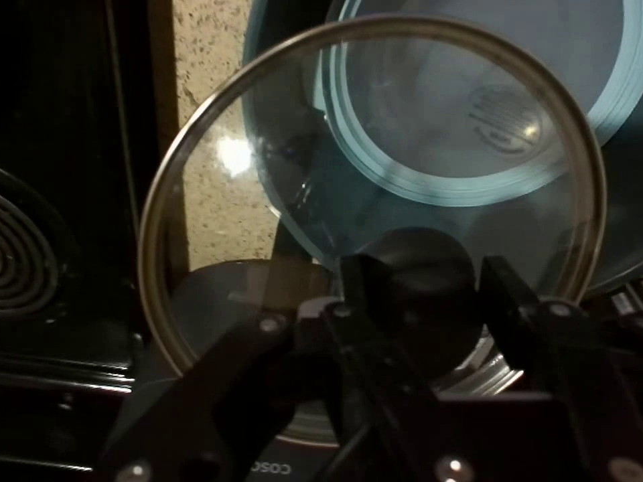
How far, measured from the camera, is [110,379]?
1.702 ft

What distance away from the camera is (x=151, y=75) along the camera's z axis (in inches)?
15.10

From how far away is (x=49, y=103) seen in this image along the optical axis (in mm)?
365

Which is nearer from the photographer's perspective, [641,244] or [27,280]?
[641,244]

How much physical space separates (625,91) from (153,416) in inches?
14.14

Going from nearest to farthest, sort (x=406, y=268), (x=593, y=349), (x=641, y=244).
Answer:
(x=593, y=349) → (x=406, y=268) → (x=641, y=244)

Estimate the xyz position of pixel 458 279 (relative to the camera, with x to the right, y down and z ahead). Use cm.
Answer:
(4.6, 1.3, 16.4)

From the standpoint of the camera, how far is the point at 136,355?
1.675ft

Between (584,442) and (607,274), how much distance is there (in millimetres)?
284

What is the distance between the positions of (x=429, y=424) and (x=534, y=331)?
0.058m

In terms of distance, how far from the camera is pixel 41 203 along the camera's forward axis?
410 mm

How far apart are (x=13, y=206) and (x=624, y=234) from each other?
0.462 meters

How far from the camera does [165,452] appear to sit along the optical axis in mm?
81

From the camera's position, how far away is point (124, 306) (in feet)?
1.553

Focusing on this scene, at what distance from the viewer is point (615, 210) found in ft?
1.086

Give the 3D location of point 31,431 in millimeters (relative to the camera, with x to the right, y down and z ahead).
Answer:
(-289, 190, 498)

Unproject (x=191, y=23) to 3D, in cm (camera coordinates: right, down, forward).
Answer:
(-9.7, -16.3, 37.0)

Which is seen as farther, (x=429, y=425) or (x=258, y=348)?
(x=258, y=348)

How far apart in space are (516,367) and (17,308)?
48.3 centimetres

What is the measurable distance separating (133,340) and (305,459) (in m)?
0.262

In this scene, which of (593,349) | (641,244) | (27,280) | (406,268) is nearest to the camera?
(593,349)

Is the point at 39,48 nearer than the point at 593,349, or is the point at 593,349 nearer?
the point at 593,349

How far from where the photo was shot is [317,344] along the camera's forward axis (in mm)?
118
